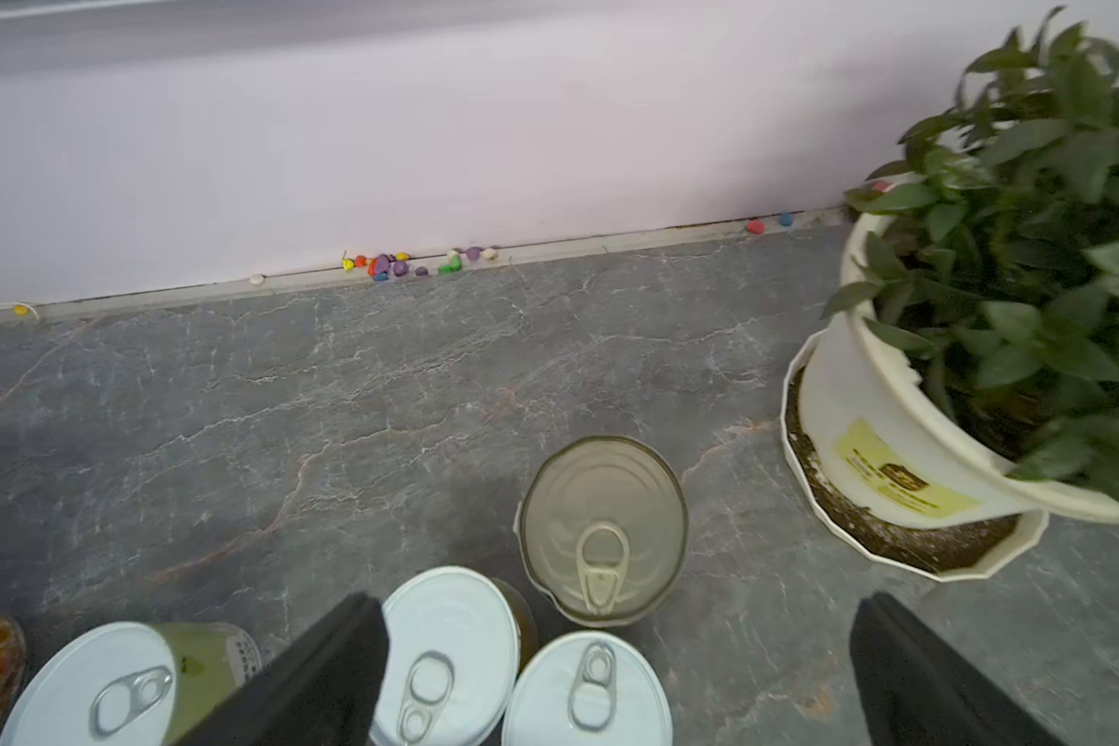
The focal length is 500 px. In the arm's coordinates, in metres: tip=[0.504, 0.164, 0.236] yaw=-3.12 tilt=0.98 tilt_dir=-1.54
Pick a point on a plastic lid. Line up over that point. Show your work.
Plastic lid: pixel (588, 732)
Going straight down, the gripper lands at: (622, 638)
Gap right in the image ~ -0.016 m
Gap up in the image ~ -0.034 m
Image right, in the arm's axes = (cos(yaw), sin(yaw)) = (cos(-3.12), sin(-3.12)) = (-1.000, -0.022)
Image up, in the arm's axes = (-sin(yaw), cos(yaw)) = (0.022, -1.000)
Move = gap right * image right + gap up * image up = -0.016 * (-1.000, -0.022) + (-0.034) * (0.022, -1.000) = (0.015, 0.034) m
New position = tip + move = (0.504, 0.164) + (0.015, 0.034) = (0.519, 0.198) m
Distance to move = sqrt(0.015**2 + 0.034**2) = 0.037 m
Lined up to begin with (within 0.02 m)? 0.037 >= 0.02, so no
